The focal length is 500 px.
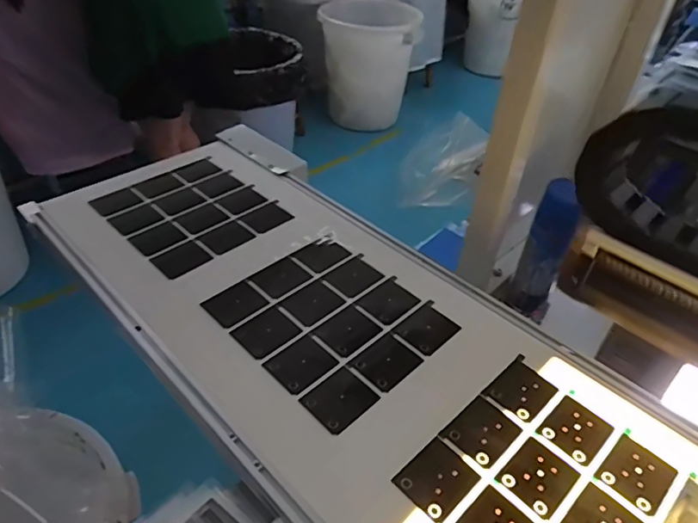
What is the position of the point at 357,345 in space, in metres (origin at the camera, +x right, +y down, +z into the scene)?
(0.010, 0.095, 0.569)

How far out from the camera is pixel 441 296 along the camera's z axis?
62.8 cm

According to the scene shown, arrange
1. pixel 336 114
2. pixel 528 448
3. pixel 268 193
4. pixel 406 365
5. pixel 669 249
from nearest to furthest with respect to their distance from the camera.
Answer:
pixel 669 249 → pixel 528 448 → pixel 406 365 → pixel 268 193 → pixel 336 114

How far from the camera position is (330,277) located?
65.3 centimetres

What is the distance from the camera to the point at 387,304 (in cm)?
62.1

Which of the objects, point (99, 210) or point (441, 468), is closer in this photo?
point (441, 468)

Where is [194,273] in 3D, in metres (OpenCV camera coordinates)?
(-0.198, 0.015, 0.645)

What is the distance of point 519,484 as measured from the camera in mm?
451

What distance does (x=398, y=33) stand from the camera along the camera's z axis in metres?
2.400

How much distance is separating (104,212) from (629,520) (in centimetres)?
75.9

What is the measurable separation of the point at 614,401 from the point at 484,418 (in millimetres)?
141

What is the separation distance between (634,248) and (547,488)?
9.14 inches

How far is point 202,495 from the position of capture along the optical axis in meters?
0.455

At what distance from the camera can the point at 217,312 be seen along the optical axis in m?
0.607

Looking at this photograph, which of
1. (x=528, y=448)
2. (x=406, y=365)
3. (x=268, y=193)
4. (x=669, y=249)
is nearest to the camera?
(x=669, y=249)

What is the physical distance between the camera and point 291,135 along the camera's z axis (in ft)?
7.181

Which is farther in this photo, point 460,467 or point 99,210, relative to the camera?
point 99,210

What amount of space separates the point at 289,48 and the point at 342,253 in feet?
5.737

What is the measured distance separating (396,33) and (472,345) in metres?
2.185

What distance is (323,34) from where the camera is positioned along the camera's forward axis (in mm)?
2382

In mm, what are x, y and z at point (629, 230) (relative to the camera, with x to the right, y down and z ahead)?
(196, -21, 352)

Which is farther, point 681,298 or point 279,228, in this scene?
point 279,228

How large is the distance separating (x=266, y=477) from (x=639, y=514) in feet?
1.073
